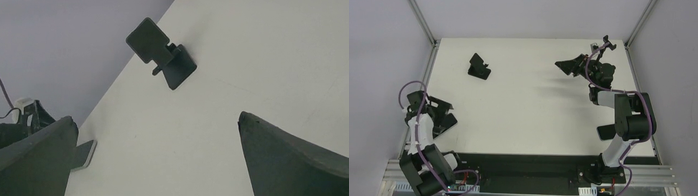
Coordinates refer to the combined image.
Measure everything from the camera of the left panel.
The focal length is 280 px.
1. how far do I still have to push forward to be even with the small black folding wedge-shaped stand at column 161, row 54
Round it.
Around 31 centimetres
